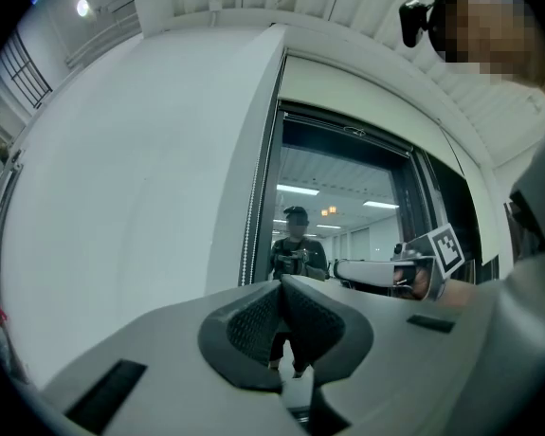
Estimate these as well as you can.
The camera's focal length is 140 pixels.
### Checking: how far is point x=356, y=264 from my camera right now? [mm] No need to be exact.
168 mm

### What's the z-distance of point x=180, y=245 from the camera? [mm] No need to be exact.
116 mm

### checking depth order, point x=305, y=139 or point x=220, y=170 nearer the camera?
point x=220, y=170

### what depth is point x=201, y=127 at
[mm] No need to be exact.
151 mm

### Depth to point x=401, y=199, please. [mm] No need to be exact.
661 mm

